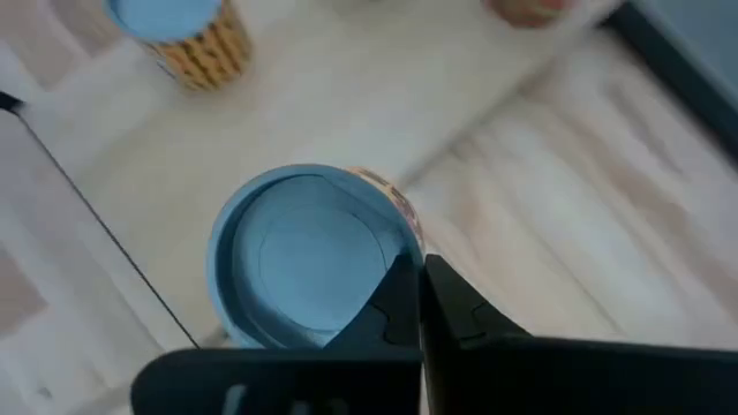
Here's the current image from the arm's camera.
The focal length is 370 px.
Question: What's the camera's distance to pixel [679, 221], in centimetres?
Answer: 30.2cm

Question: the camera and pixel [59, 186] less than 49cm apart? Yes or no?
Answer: yes

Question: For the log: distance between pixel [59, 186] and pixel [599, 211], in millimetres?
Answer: 420mm

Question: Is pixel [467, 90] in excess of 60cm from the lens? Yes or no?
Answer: no

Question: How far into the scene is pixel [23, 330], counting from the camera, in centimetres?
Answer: 26.4cm

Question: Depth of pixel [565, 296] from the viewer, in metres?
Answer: 0.289m

